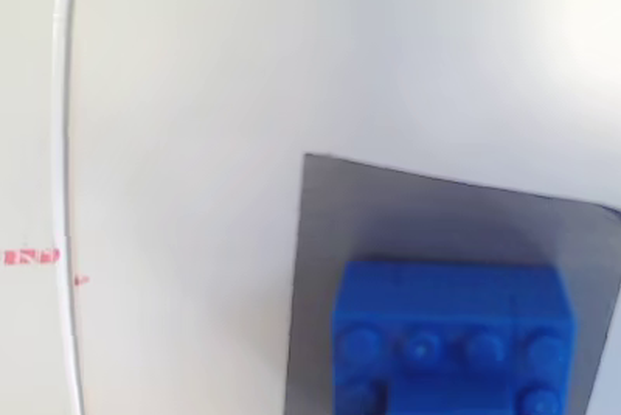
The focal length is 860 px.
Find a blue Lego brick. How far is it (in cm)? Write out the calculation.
Location: (455, 350)
Edge pixels: (334, 383), (565, 390)
Size in the image = √((565 − 334)² + (390 − 383)²) = 231 px
Actual size ≈ 3.2 cm
Distance from the camera = focal length × actual size / size in the image = 860 × 3.2 / 231 = 11.9 cm
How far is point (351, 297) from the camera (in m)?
0.118
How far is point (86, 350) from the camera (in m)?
0.144
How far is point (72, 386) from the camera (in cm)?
14.7
